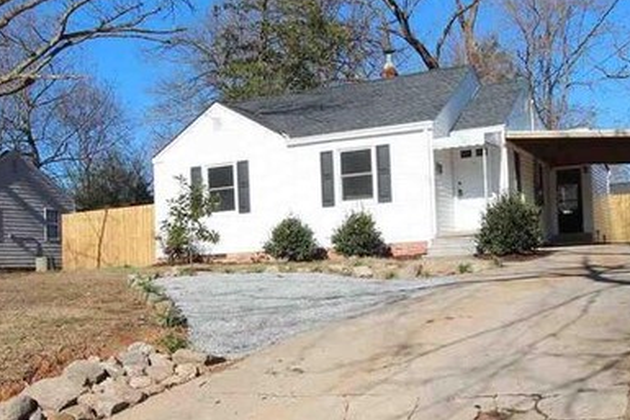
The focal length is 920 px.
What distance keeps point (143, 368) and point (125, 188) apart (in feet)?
123

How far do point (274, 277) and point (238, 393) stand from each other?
8.09 metres

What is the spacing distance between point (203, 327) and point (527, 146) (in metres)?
13.4

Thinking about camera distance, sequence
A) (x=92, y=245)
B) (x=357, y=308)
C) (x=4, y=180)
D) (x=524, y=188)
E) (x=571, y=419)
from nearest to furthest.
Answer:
1. (x=571, y=419)
2. (x=357, y=308)
3. (x=524, y=188)
4. (x=92, y=245)
5. (x=4, y=180)

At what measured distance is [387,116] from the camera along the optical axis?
21310 millimetres

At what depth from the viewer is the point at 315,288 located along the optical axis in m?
13.5

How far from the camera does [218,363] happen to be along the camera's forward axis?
8.86 meters

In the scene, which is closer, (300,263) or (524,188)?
(300,263)

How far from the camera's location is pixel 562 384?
7062 mm

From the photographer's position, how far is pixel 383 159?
2090cm

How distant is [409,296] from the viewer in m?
12.0

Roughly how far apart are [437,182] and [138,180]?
2715cm

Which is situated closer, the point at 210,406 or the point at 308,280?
the point at 210,406

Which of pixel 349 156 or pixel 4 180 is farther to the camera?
pixel 4 180

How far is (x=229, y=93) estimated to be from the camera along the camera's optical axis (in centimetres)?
3473

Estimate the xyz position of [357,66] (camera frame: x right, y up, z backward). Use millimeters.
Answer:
(1656, 5624, -36047)

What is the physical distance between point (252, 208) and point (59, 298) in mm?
10329

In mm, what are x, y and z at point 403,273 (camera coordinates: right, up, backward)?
(1432, -1035, -15220)

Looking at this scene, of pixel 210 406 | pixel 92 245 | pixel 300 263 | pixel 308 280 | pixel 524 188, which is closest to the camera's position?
pixel 210 406

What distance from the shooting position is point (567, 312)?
990 cm

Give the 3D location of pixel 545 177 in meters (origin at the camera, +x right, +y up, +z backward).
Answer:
(6.21, 0.89, -25.35)

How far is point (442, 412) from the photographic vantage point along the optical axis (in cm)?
662

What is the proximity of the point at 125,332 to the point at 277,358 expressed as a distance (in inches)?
72.7
